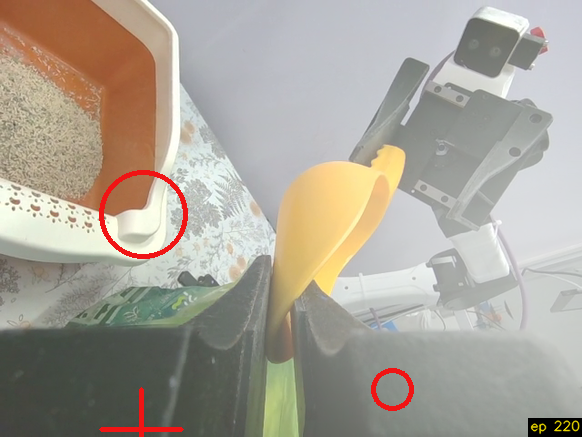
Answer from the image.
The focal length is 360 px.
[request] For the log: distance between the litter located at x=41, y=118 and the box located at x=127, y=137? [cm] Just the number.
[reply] 10.3
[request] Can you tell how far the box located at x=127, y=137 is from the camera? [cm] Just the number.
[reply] 50.0
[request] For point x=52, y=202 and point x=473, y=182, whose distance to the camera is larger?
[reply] point x=52, y=202
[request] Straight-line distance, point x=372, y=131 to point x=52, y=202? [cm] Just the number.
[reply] 28.9
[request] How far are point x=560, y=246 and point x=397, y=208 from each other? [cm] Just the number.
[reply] 36.7
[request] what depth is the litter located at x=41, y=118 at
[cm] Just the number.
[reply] 44.1
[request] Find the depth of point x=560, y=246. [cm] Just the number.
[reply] 79.5
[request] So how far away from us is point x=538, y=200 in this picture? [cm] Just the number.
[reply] 76.5
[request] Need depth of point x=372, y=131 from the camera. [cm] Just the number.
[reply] 26.0
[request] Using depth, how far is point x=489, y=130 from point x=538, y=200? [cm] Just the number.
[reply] 62.0
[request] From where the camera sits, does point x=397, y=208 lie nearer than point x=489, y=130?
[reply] No
